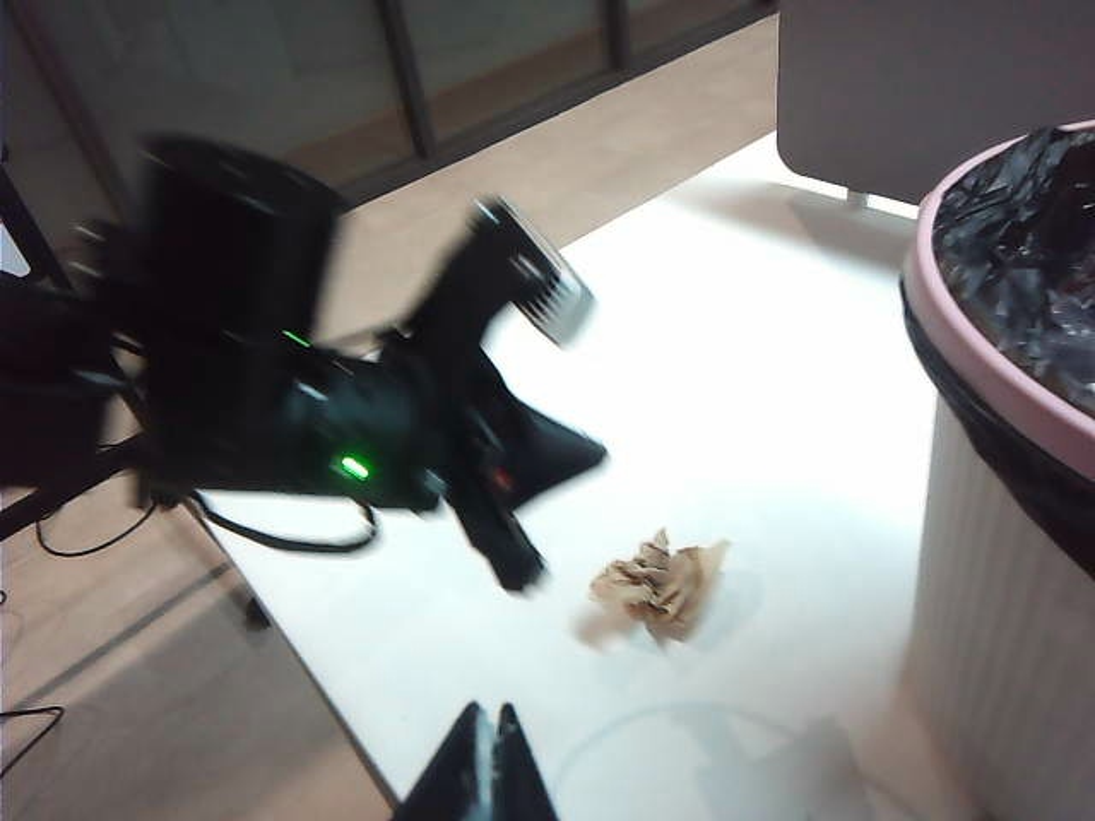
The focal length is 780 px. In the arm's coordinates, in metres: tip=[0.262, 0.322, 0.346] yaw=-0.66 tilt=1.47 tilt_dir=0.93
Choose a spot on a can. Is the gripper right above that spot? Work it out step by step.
Can: at (1008, 512)
Where the gripper would land: below the picture
Gap right in the picture ~ 0.135 m
Gap up in the picture ~ 0.134 m
Picture right, in the arm's axes = (cos(yaw), sin(yaw)) = (cos(-0.66), sin(-0.66)) = (0.790, -0.613)
Picture up, in the arm's axes = (-sin(yaw), cos(yaw)) = (0.613, 0.790)
Move = gap right * picture right + gap up * picture up = 0.135 * (0.790, -0.613) + 0.134 * (0.613, 0.790) = (0.189, 0.023) m
Target = tip + move = (0.262, 0.322) + (0.189, 0.023) = (0.451, 0.345) m
Length of the move = sqrt(0.189**2 + 0.023**2) = 0.190 m
Lined up (within 0.02 m)? 0.190 >= 0.02, so no
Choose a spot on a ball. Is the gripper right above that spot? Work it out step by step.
Ball: at (659, 587)
Where the gripper would land: below the picture
Gap right in the picture ~ 0.013 m
Gap up in the picture ~ 0.257 m
Picture right, in the arm's axes = (cos(yaw), sin(yaw)) = (cos(-0.66), sin(-0.66)) = (0.790, -0.613)
Picture up, in the arm's axes = (-sin(yaw), cos(yaw)) = (0.613, 0.790)
Move = gap right * picture right + gap up * picture up = 0.013 * (0.790, -0.613) + 0.257 * (0.613, 0.790) = (0.168, 0.195) m
Target = tip + move = (0.262, 0.322) + (0.168, 0.195) = (0.430, 0.517) m
Length of the move = sqrt(0.168**2 + 0.195**2) = 0.257 m
Lined up (within 0.02 m)? 0.257 >= 0.02, so no
